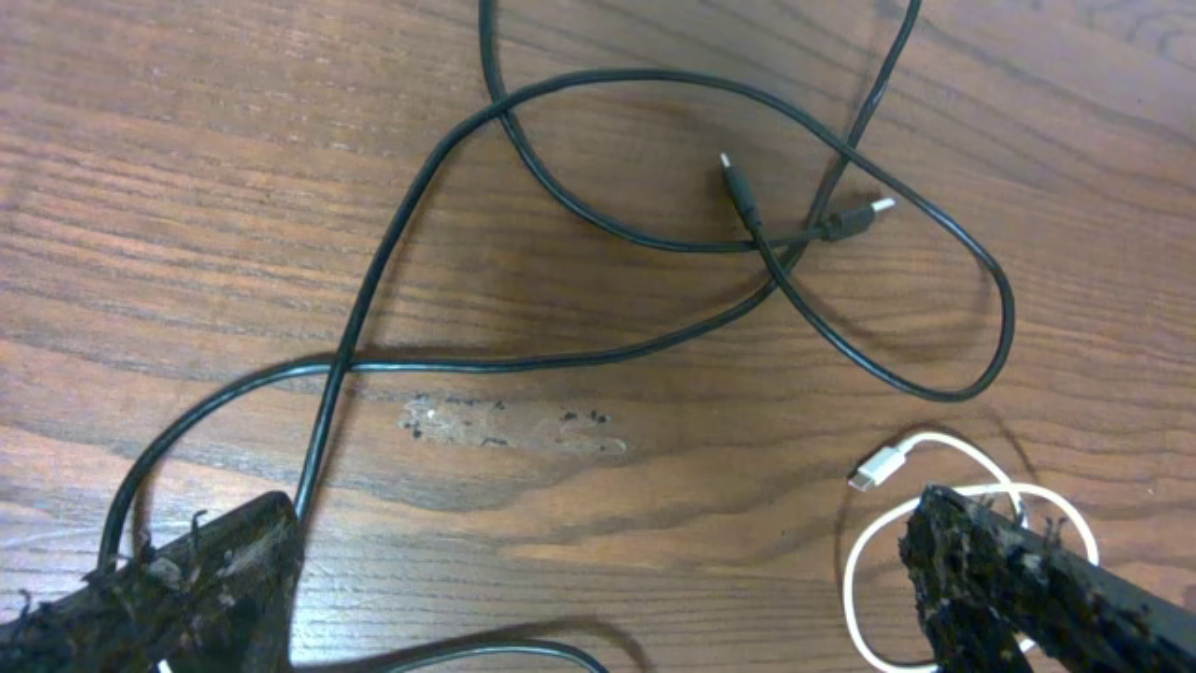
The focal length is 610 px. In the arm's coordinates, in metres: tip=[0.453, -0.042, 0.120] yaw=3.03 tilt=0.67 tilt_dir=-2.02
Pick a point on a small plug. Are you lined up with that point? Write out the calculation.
Small plug: at (849, 223)
Where the gripper would land, going straight down: (500, 498)
Gap right in the picture ≈ 0.140 m
Gap up in the picture ≈ 0.112 m
Picture right, in the arm's axes = (cos(yaw), sin(yaw)) = (cos(3.03), sin(3.03)) = (-0.994, 0.111)
Picture up, in the arm's axes = (-sin(yaw), cos(yaw)) = (-0.111, -0.994)
Move = gap right × picture right + gap up × picture up = 0.140 × (-0.994, 0.111) + 0.112 × (-0.111, -0.994) = (-0.152, -0.096) m
Target = tip + move = (0.453, -0.042) + (-0.152, -0.096) = (0.301, -0.138) m
Length of the move = √((-0.152)² + (-0.096)²) = 0.180 m
Lined up (within 0.02 m)? 0.180 ≥ 0.02, so no
